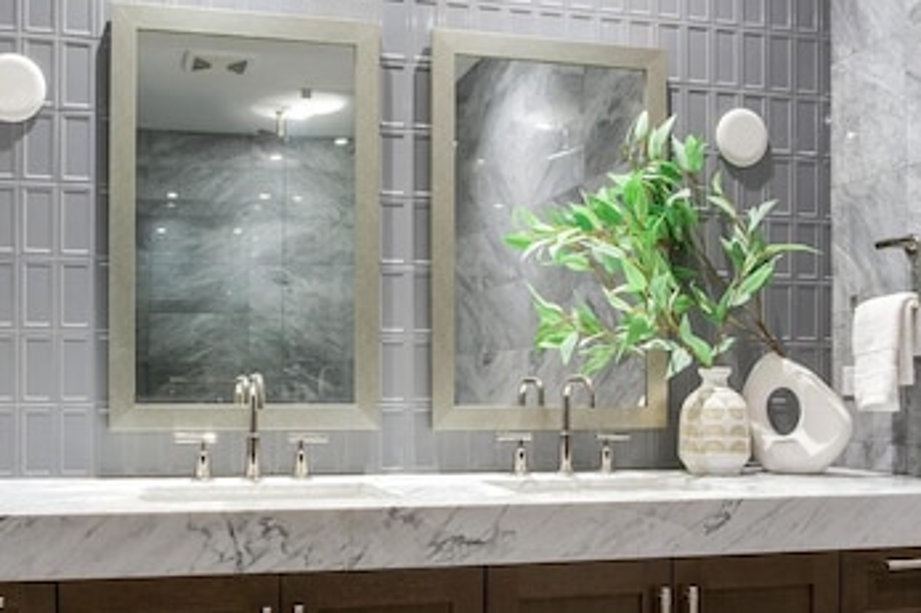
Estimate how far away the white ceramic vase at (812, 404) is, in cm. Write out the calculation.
Edges: (773, 351), (773, 473)
True span ~ 30.7 cm
Apparent span = 473 - 351 = 122 px
Focal length ~ 1110 px
Distance from the camera = focal length * true span / apparent span = 1110 * 30.7 / 122 = 279.3 cm
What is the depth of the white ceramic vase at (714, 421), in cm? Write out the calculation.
Edges: (714, 366), (714, 476)
True span ~ 26.9 cm
Apparent span = 476 - 366 = 110 px
Distance from the camera = focal length * true span / apparent span = 1110 * 26.9 / 110 = 271.4 cm
